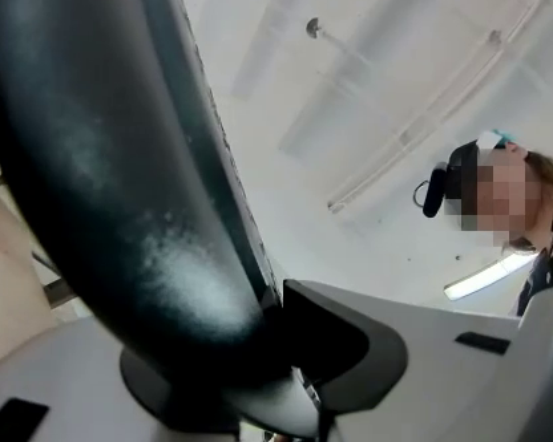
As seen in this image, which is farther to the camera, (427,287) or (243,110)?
(243,110)

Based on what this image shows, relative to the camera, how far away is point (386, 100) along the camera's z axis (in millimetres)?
1828

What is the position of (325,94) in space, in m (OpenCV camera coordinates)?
(0.630, -1.557, 2.179)

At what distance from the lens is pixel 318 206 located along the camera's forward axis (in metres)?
2.752

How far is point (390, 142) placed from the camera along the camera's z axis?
6.615 ft

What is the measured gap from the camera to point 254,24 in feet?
6.871

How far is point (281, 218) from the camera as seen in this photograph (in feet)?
8.021

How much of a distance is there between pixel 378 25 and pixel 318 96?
1111mm

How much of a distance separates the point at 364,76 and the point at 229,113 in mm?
2020

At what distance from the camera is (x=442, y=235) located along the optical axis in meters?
2.008

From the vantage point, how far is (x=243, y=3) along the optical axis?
6.375ft

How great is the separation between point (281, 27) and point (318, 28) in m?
0.589

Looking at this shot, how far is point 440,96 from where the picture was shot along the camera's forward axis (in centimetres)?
147.2

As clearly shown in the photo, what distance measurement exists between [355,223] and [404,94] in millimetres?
1685

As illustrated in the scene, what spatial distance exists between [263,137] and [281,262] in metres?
1.860

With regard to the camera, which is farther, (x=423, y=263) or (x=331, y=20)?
(x=423, y=263)

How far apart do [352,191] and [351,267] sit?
3.186ft

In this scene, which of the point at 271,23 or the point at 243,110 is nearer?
the point at 271,23

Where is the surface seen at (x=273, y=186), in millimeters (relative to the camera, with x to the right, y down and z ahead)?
(-42, -449, 2591)

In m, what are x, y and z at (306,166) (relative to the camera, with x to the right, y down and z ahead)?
(0.441, -0.785, 2.838)

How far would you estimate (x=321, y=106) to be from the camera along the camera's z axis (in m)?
2.296

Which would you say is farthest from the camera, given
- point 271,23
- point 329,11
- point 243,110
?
point 243,110

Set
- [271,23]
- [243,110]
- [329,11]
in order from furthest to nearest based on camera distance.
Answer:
[243,110]
[271,23]
[329,11]
